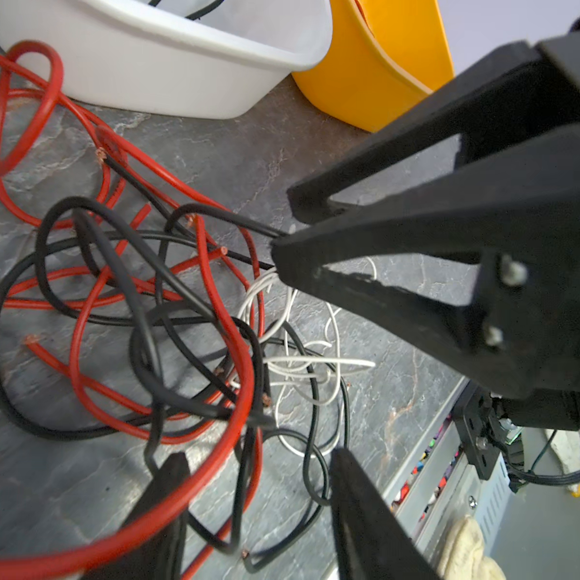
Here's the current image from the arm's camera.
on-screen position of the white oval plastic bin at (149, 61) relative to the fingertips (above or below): Above
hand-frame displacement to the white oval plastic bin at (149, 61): Left: 4 centimeters, up: 10 centimeters, forward: 9 centimeters
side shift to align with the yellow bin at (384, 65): Right: 9 centimeters
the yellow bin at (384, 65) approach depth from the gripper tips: 18 centimeters
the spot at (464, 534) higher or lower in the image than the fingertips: Lower
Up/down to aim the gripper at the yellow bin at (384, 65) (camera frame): Up
